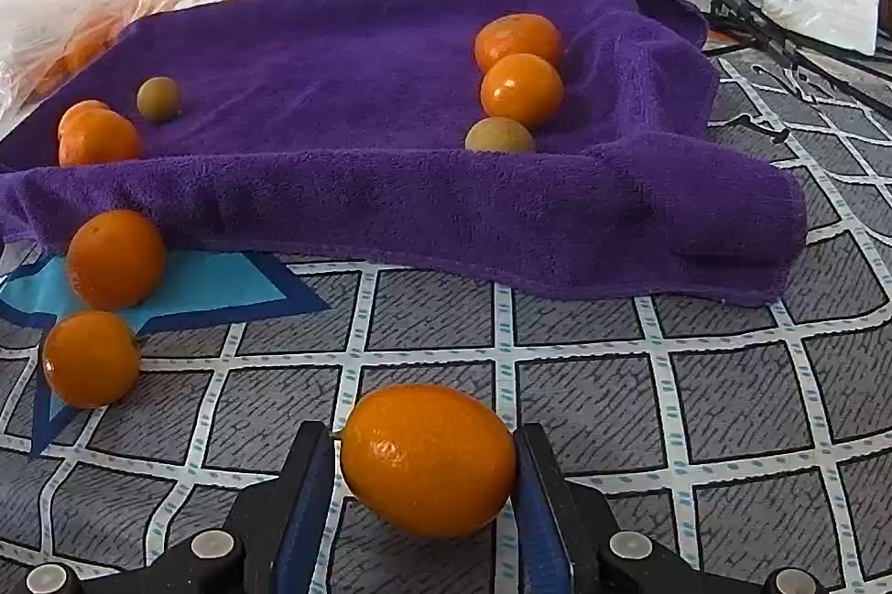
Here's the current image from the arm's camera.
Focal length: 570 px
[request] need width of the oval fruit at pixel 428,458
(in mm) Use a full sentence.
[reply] The real-world width of the oval fruit at pixel 428,458 is close to 34mm.
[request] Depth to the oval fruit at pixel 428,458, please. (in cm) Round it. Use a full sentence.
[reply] Measured from the camera, the oval fruit at pixel 428,458 is 10cm away.
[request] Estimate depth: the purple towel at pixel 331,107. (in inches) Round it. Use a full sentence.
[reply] The distance between the lens and the purple towel at pixel 331,107 is 10in.
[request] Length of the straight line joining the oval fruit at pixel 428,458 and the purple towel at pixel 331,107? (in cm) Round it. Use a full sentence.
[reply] The distance separating the oval fruit at pixel 428,458 and the purple towel at pixel 331,107 is roughly 21cm.
